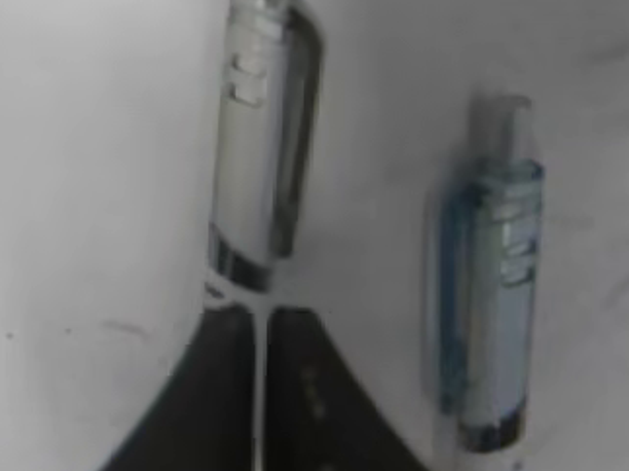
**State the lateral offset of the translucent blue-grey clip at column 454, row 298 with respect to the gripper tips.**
Right: 35 millimetres.

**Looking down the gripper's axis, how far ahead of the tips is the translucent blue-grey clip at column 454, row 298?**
43 millimetres.

